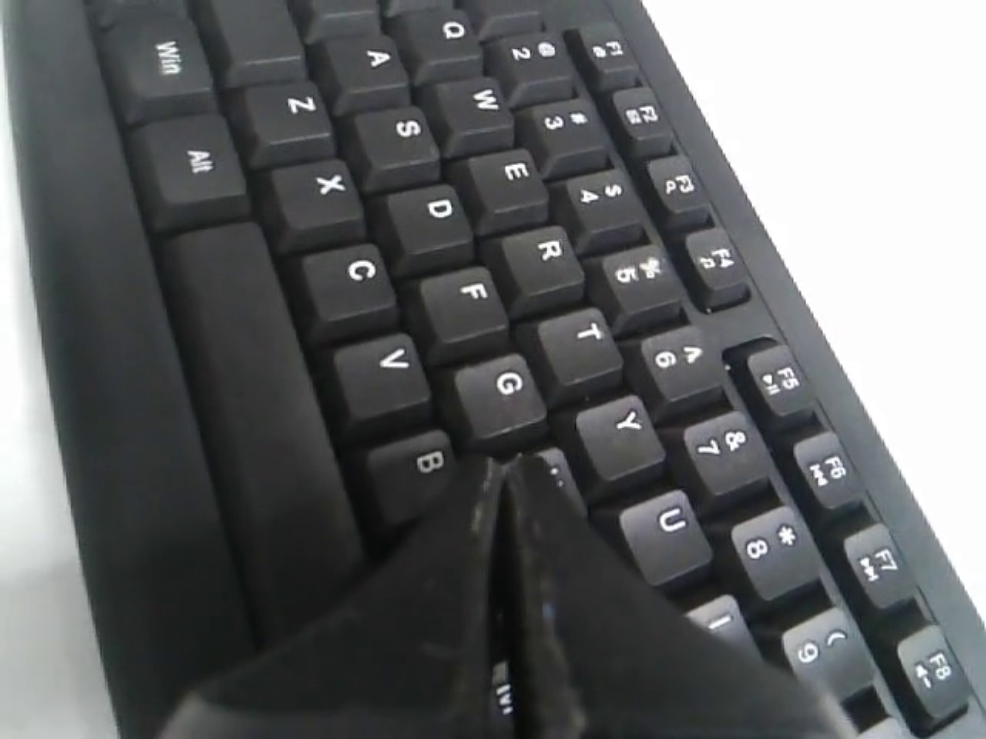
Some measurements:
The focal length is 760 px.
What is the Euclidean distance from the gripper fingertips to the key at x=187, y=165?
8.9 cm
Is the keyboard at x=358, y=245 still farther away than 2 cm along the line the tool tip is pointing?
yes
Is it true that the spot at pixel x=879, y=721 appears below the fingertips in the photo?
yes
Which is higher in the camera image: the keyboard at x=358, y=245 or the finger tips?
the keyboard at x=358, y=245
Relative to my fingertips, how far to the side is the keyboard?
left by 2.6 cm
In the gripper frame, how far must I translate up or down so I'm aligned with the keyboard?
up by 4.0 cm
